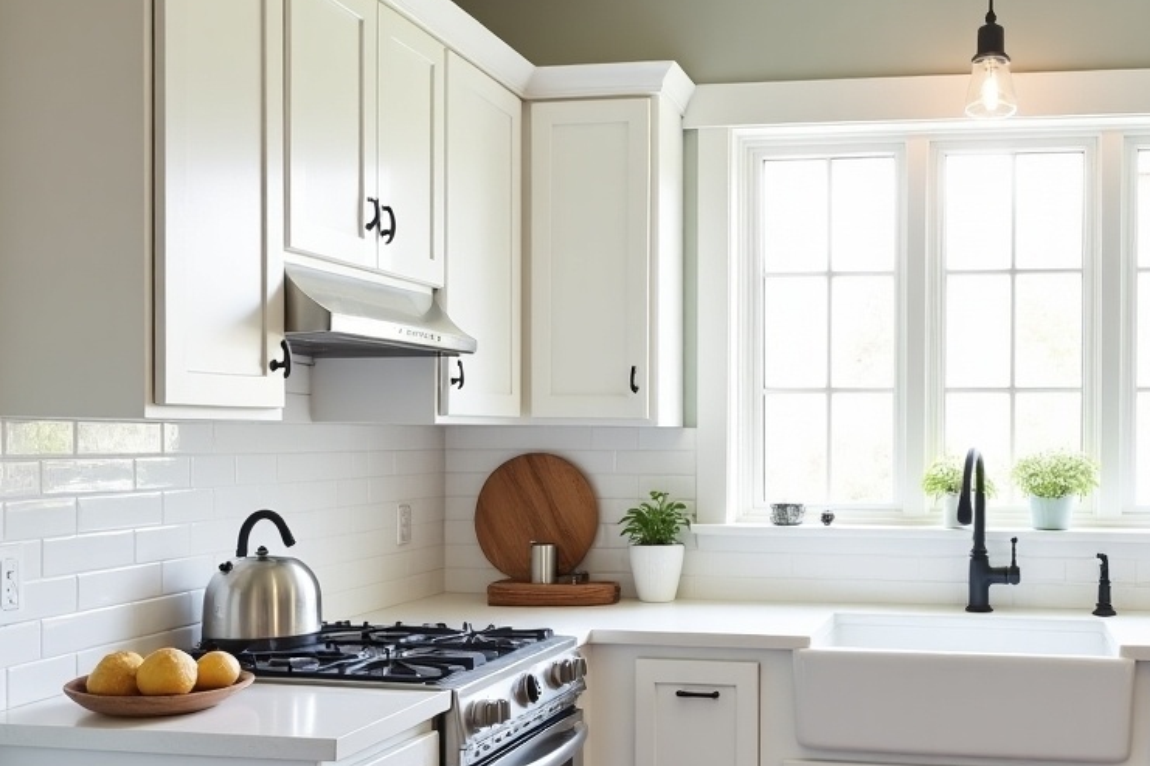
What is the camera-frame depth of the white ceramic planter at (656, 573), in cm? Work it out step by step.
Edges: (656, 544), (657, 603)
Real span across the view ≈ 16.0 cm
Span in the image = sqrt((657 - 656)^2 + (603 - 544)^2) = 59 px
Focal length ≈ 1330 px
Depth = focal length * real span / span in the image = 1330 * 16.0 / 59 = 360.7 cm
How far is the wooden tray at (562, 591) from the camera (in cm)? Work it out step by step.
Edges: (486, 593), (620, 594)
Real span across the view ≈ 36.0 cm
Span in the image = sqrt((620 - 486)^2 + (594 - 593)^2) = 134 px
Depth = focal length * real span / span in the image = 1330 * 36.0 / 134 = 357.3 cm
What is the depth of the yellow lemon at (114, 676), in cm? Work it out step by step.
Edges: (86, 677), (136, 677)
Real span across the view ≈ 7.9 cm
Span in the image = 136 - 86 = 50 px
Depth = focal length * real span / span in the image = 1330 * 7.9 / 50 = 210.1 cm
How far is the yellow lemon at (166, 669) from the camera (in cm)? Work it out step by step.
Edges: (135, 673), (197, 672)
Real span across the view ≈ 9.8 cm
Span in the image = sqrt((197 - 135)^2 + (673 - 672)^2) = 62 px
Depth = focal length * real span / span in the image = 1330 * 9.8 / 62 = 210.2 cm
